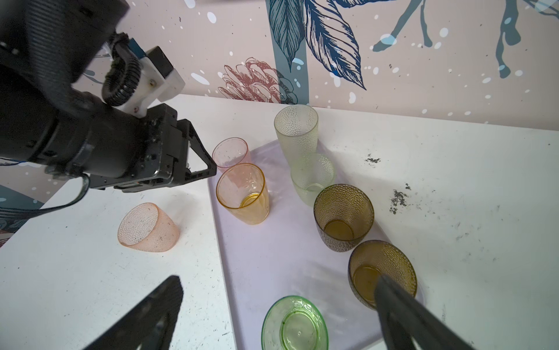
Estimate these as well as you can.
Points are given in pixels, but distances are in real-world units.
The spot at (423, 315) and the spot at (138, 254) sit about 47.4 cm from each other.
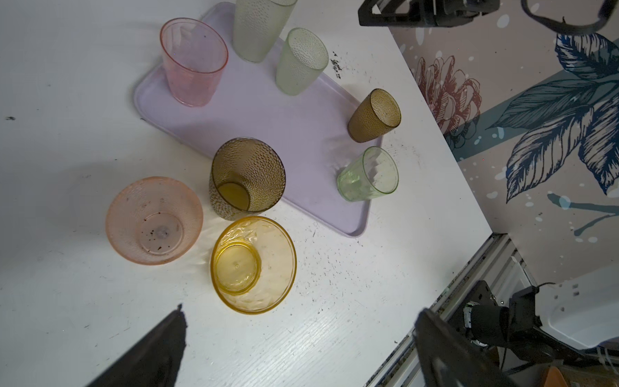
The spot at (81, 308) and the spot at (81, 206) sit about 9.5 cm from each other.
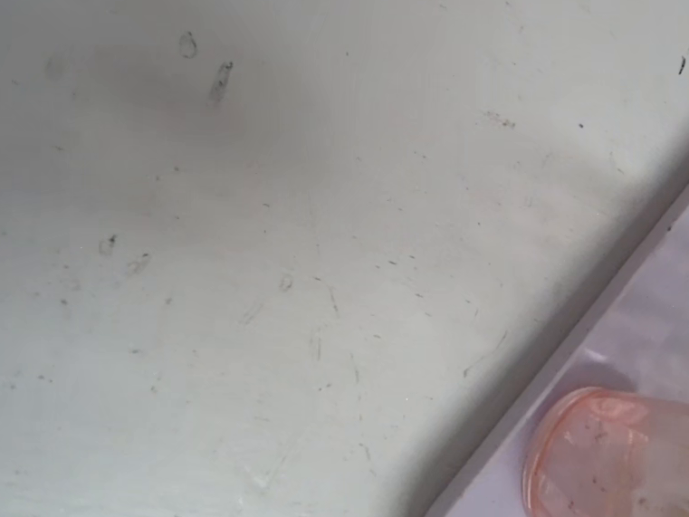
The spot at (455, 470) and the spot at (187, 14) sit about 14.5 cm from each other.
